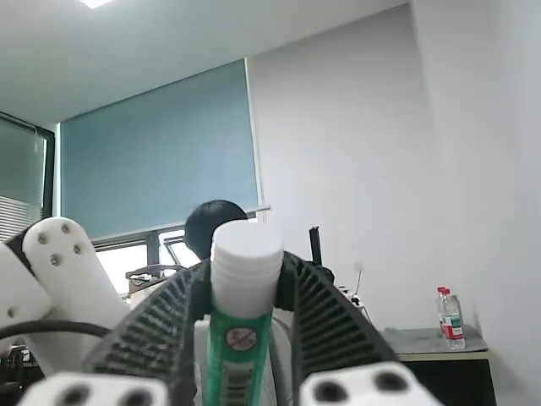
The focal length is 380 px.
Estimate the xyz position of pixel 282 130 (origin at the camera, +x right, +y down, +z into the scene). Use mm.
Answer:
(93, -367, 2006)

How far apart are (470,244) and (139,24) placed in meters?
1.820

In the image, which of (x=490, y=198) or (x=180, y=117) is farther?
(x=180, y=117)

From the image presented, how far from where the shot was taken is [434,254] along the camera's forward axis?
1628 mm

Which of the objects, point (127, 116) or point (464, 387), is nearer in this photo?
point (464, 387)

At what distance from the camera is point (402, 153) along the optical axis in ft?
5.724

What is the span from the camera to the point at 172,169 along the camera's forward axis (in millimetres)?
2274

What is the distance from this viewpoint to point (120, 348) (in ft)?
0.283

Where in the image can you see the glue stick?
(246,280)

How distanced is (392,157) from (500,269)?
0.632 meters

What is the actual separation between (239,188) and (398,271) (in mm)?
901

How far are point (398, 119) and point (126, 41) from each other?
143.7cm

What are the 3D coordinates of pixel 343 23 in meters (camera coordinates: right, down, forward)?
(0.404, -0.911, 1.974)

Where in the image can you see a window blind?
[161,144]

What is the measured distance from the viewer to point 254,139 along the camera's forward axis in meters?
2.070

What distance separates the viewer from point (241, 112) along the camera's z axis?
7.000ft

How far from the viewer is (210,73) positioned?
7.434 ft

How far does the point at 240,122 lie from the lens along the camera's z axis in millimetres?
2127
